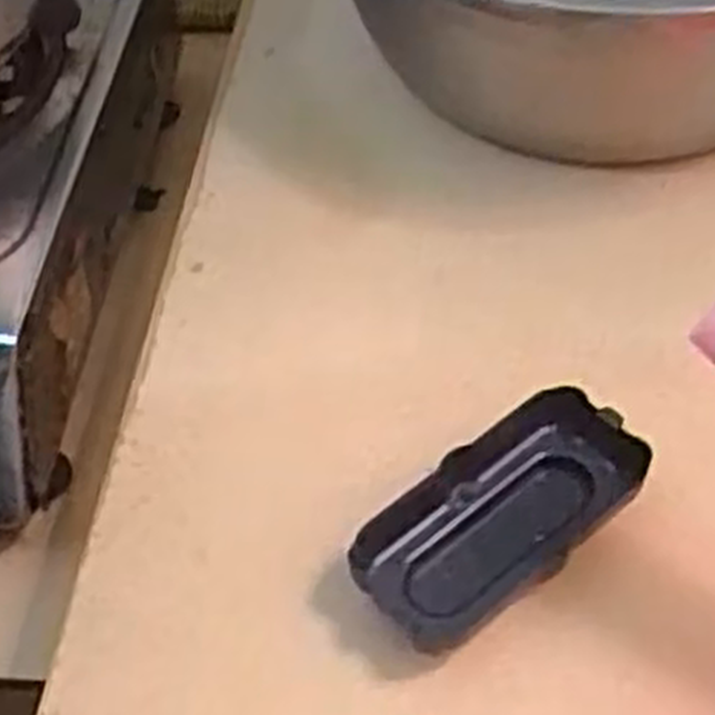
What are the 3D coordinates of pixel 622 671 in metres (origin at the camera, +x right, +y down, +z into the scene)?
(0.088, 0.104, 0.401)

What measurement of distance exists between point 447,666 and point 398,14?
0.27m

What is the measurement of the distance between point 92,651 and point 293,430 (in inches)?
4.41

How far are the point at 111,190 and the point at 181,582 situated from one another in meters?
0.26

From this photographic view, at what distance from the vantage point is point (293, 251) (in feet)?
1.77

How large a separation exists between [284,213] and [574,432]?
18.4 cm

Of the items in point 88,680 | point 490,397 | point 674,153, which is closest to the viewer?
point 88,680

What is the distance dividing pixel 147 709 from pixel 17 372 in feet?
0.58

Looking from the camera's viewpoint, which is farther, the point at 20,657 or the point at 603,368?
the point at 20,657

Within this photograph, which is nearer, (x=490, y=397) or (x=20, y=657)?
(x=490, y=397)

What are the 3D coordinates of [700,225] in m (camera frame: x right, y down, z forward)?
(0.149, -0.057, 0.508)

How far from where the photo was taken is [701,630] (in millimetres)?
409

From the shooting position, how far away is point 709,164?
0.54 m

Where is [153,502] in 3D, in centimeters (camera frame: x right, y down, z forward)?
(-7.7, 5.5, 45.4)

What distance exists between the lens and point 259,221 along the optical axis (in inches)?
21.63

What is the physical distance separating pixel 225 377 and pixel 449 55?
0.547 ft

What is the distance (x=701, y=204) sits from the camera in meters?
0.52

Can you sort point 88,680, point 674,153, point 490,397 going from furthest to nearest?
point 674,153 > point 490,397 > point 88,680

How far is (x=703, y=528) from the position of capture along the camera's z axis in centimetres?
43.1

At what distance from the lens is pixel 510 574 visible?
42.3cm

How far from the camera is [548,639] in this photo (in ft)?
1.34

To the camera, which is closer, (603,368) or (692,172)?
(603,368)

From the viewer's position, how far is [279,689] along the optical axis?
16.10 inches
